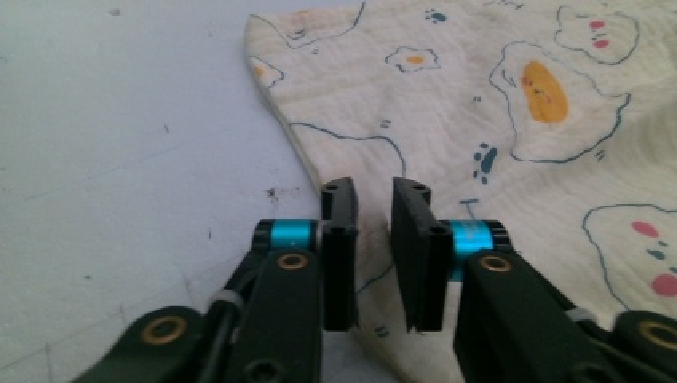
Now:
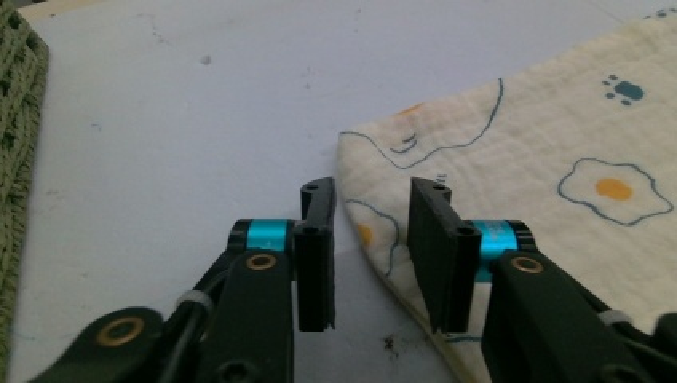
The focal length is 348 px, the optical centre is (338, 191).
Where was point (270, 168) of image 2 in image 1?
[178, 91]
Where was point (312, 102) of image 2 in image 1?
[214, 47]
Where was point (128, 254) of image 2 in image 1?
[47, 153]
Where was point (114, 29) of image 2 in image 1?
out of view
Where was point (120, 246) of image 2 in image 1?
[38, 148]
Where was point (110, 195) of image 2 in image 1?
[23, 111]
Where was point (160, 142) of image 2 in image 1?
[73, 73]
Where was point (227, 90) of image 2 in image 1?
[137, 35]
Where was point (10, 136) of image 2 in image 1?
out of view
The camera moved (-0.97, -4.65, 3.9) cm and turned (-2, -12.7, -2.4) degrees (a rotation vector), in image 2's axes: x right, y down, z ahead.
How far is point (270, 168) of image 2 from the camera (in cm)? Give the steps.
In image 1: (178, 91)
Lens distortion: small
Corrected for the turn = (178, 91) rotated by (2, 12.7, 2.4) degrees = (267, 81)
Disparity in y = 81 - 168 = -87 px
Pixels from centre = 81 - 191 = -110 px
Depth = (focal length · move down - pixels from centre · move ahead) / disparity = (348 · (-4.65) - (-110) · 3.9) / (-87) = (-1618.2 - (-429)) / (-87) = -1189.2 / (-87) = 13.7 cm
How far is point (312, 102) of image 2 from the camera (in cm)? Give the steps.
In image 1: (214, 47)
Lens distortion: small
Corrected for the turn = (214, 47) rotated by (2, 12.7, 2.4) degrees = (301, 37)
Disparity in y = 37 - 102 = -65 px
Pixels from centre = 37 - 191 = -154 px
Depth = (focal length · move down - pixels from centre · move ahead) / disparity = (348 · (-4.65) - (-154) · 3.9) / (-65) = (-1618.2 - (-600.6)) / (-65) = -1017.6 / (-65) = 15.7 cm
